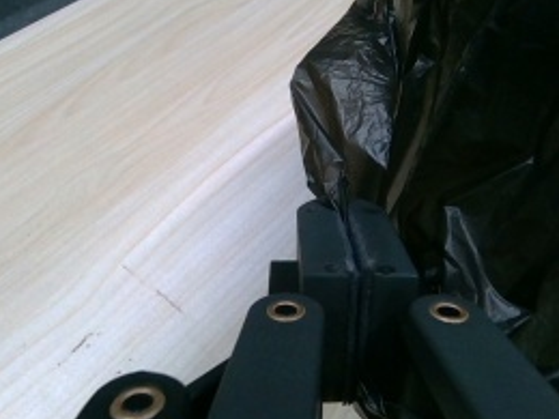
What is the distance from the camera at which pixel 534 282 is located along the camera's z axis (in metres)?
0.103

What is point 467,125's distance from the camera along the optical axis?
109 millimetres

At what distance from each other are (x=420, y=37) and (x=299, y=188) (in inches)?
7.21

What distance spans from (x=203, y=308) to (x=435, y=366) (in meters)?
0.201

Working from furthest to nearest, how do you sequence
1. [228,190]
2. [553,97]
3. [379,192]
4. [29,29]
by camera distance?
[29,29] > [228,190] > [379,192] > [553,97]

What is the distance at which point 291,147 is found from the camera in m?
0.318

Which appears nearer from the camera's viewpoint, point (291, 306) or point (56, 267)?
point (291, 306)

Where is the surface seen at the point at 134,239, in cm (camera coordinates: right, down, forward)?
(-8.5, 1.8, 27.7)

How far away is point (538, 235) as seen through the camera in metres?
0.102

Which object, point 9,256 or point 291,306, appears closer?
point 291,306

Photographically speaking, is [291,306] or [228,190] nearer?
[291,306]

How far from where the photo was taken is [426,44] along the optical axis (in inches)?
4.65

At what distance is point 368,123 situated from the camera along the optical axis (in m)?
0.124

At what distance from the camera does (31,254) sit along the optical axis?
27.2cm

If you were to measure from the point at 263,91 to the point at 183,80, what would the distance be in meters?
0.062

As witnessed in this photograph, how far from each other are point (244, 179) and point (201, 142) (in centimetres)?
4.4

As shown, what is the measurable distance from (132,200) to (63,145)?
0.072m

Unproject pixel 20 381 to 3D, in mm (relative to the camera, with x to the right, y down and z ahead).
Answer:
(-126, 84, 231)

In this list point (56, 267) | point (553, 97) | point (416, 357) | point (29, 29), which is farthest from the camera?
point (29, 29)

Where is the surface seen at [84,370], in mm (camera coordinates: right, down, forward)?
(-96, 79, 233)

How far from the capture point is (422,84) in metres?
0.118

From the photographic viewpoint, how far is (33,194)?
11.68 inches

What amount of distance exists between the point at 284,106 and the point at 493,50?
24.6cm
